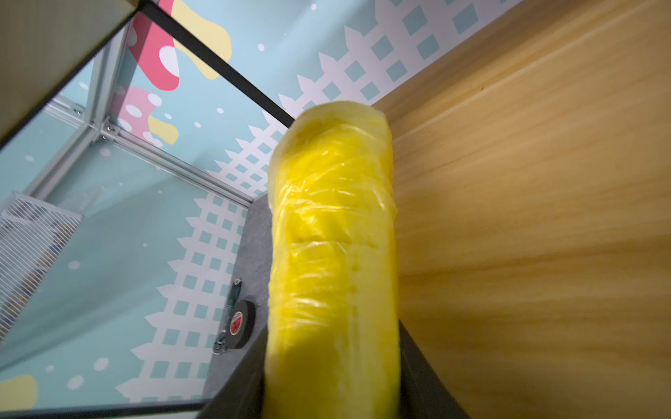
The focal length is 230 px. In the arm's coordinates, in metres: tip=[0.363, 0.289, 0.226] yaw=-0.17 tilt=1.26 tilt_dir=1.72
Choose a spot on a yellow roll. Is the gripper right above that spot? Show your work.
Yellow roll: at (334, 235)
Going straight down, the gripper lands at: (382, 348)
Offset right in the image ~ 0.026 m (as if seen from straight overhead; perspective puts the point's pixel left of the landing spot)
Offset up in the image ~ 0.023 m
Image right, in the arm's axes = (cos(yaw), sin(yaw)) = (cos(-0.17), sin(-0.17)) = (0.986, -0.169)
Image up, in the arm's axes = (-sin(yaw), cos(yaw)) = (0.169, 0.986)
Move = offset right * image right + offset up * image up = 0.026 * (0.986, -0.169) + 0.023 * (0.169, 0.986) = (0.030, 0.018) m
Goal = tip + move = (0.363, 0.289) + (0.030, 0.018) = (0.393, 0.307) m
Distance to move = sqrt(0.030**2 + 0.018**2) = 0.035 m
Lined up (within 0.02 m)? 0.035 >= 0.02, so no
